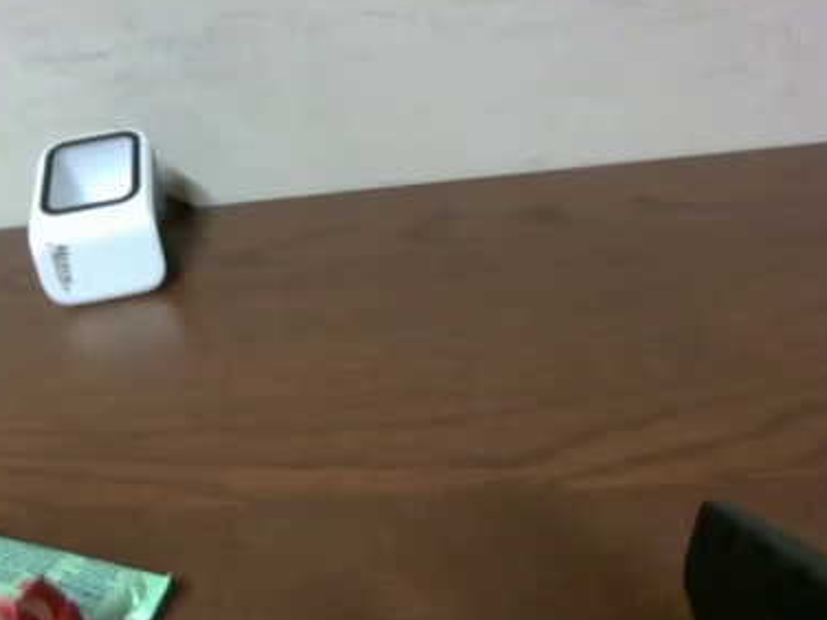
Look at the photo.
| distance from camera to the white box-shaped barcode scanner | 47.3 centimeters. |
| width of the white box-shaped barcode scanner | 8.8 centimeters. |
